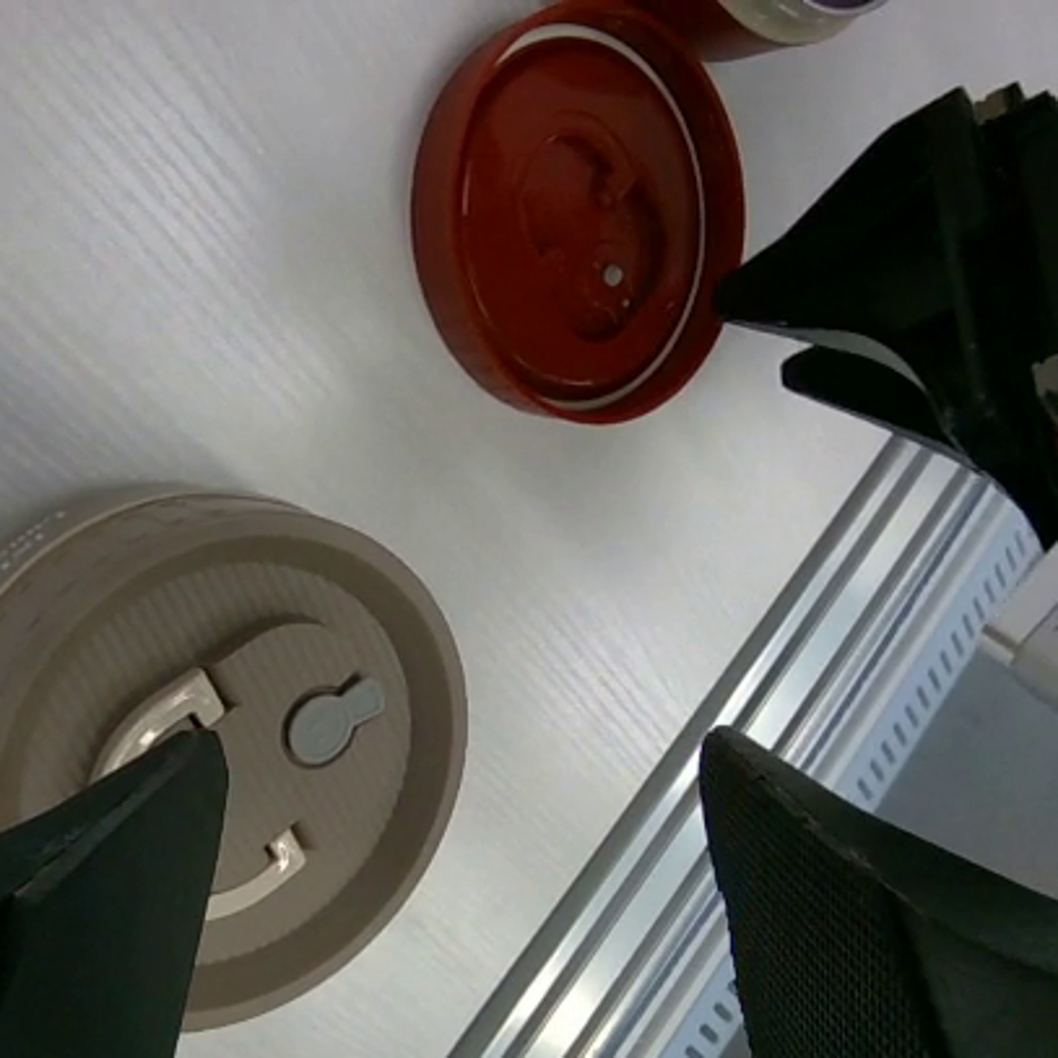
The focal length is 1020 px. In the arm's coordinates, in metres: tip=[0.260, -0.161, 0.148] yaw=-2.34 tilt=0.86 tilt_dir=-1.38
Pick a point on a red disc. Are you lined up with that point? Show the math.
Red disc: pixel (575, 196)
Where the gripper would land if it went straight down: (259, 660)
Gap right in the image ≈ 0.129 m
Gap up in the image ≈ 0.114 m
Image right, in the arm's axes = (cos(yaw), sin(yaw)) = (cos(-2.34), sin(-2.34)) = (-0.696, -0.718)
Image up, in the arm's axes = (-sin(yaw), cos(yaw)) = (0.718, -0.696)
Move = gap right * image right + gap up * image up = 0.129 * (-0.696, -0.718) + 0.114 * (0.718, -0.696) = (-0.008, -0.172) m
New position = tip + move = (0.260, -0.161) + (-0.008, -0.172) = (0.252, -0.333) m
Distance to move = sqrt((-0.008)^2 + (-0.172)^2) = 0.172 m
Lined up (within 0.02 m)? 0.172 >= 0.02, so no
